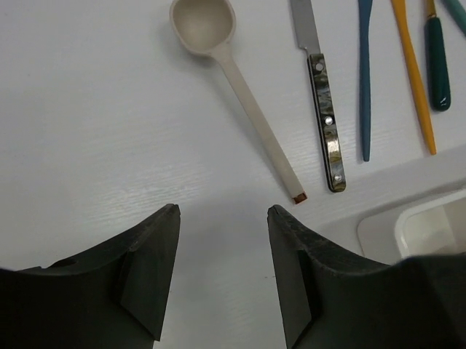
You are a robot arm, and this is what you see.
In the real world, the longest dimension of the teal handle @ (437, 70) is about 85 millimeters.
